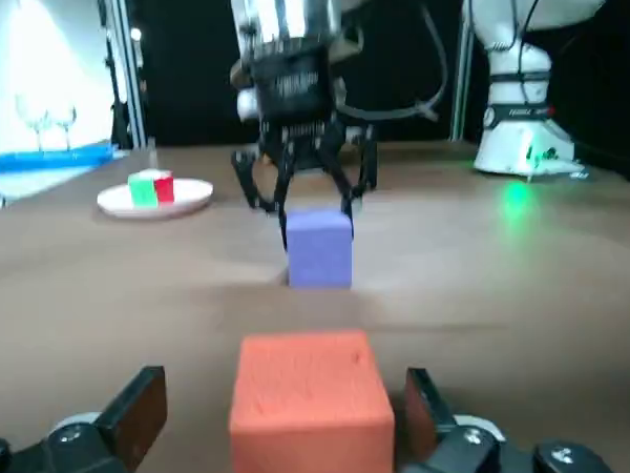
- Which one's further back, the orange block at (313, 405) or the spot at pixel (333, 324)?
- I think the spot at pixel (333, 324).
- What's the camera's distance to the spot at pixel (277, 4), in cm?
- Depth: 33.9 cm.
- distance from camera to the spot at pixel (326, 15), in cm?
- 35.0 cm.
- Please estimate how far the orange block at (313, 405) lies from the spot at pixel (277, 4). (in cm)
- The distance is about 31.8 cm.
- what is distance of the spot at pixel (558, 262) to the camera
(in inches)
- It's about 17.1 in away.
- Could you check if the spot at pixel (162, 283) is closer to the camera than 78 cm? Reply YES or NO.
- YES
